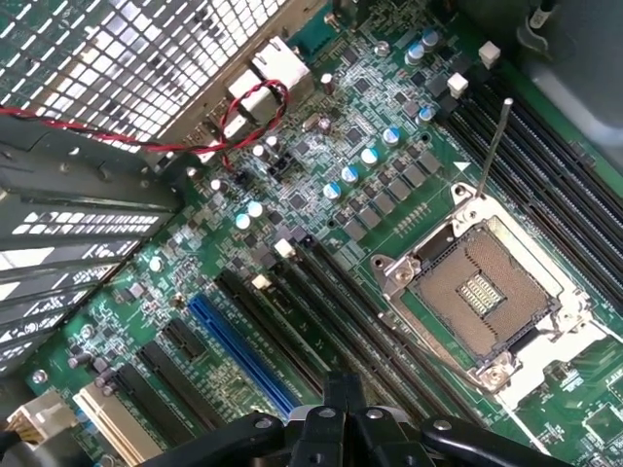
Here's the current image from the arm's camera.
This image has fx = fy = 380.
How far should the jaws open to grab the empty processor socket?

I'd put it at 58 mm.

